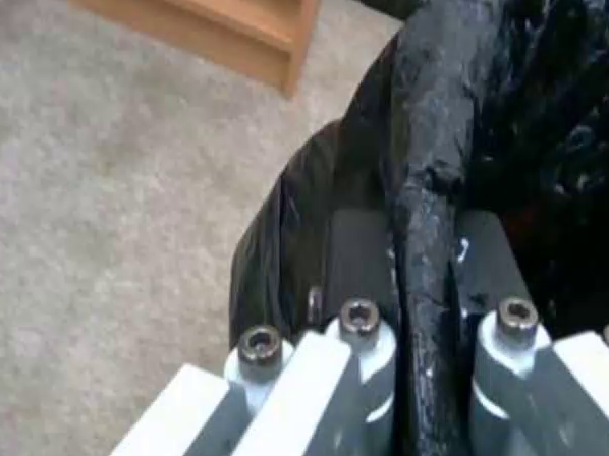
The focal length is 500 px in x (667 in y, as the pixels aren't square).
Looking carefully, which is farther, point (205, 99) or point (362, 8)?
point (362, 8)

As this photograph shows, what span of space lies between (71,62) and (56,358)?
324 millimetres

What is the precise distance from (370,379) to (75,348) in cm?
42.0

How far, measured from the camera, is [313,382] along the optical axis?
0.251 feet

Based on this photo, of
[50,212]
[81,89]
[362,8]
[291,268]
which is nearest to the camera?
[291,268]

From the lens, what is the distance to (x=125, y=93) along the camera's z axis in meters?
0.641

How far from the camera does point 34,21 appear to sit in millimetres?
672

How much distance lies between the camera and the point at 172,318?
1.593ft

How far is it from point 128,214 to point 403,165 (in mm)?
477

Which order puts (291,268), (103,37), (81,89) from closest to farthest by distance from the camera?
(291,268)
(81,89)
(103,37)

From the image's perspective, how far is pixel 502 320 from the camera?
0.273 feet

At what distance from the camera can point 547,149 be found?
194 millimetres

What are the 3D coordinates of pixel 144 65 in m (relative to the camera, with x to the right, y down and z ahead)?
(-0.210, -0.163, 0.680)

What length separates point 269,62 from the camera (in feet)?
2.308

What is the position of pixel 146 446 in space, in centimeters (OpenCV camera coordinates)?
(-2.2, 2.3, 7.3)

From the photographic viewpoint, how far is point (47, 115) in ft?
1.924

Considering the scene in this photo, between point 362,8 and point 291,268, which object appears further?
point 362,8

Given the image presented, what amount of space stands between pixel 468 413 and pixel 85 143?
1.864 feet

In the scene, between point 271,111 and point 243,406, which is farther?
point 271,111

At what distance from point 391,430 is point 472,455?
0.015m

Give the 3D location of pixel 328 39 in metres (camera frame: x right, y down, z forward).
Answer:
(0.043, -0.243, 0.843)

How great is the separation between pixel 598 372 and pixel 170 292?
0.465 metres

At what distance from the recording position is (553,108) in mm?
183
